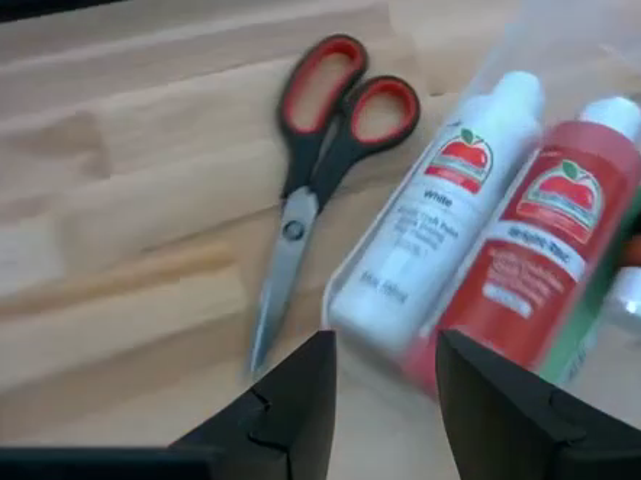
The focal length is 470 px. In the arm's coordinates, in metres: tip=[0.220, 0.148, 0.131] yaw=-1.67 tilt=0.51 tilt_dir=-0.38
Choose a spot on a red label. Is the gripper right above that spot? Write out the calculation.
Red label: pixel (463, 160)
Going straight down, the gripper lands at: (325, 339)
Gap right in the image ≈ 0.053 m
Gap up in the image ≈ 0.077 m
Image right, in the arm's axes = (cos(yaw), sin(yaw)) = (cos(-1.67), sin(-1.67)) = (-0.099, -0.995)
Image up, in the arm's axes = (-sin(yaw), cos(yaw)) = (0.995, -0.099)
Move = gap right * image right + gap up * image up = 0.053 * (-0.099, -0.995) + 0.077 * (0.995, -0.099) = (0.071, -0.060) m
New position = tip + move = (0.220, 0.148) + (0.071, -0.060) = (0.291, 0.088) m
Distance to move = sqrt(0.071^2 + (-0.060)^2) = 0.093 m
Lined up (within 0.02 m)? 0.093 >= 0.02, so no
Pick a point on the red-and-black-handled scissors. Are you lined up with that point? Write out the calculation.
Red-and-black-handled scissors: pixel (315, 173)
Going straight down, the gripper lands at: (325, 339)
Gap right in the image ≈ -0.007 m
Gap up in the image ≈ 0.090 m
Image right, in the arm's axes = (cos(yaw), sin(yaw)) = (cos(-1.67), sin(-1.67)) = (-0.099, -0.995)
Image up, in the arm's axes = (-sin(yaw), cos(yaw)) = (0.995, -0.099)
Move = gap right * image right + gap up * image up = -0.007 * (-0.099, -0.995) + 0.090 * (0.995, -0.099) = (0.090, -0.002) m
New position = tip + move = (0.220, 0.148) + (0.090, -0.002) = (0.310, 0.146) m
Distance to move = sqrt(0.090^2 + (-0.002)^2) = 0.090 m
Lined up (within 0.02 m)? 0.090 >= 0.02, so no
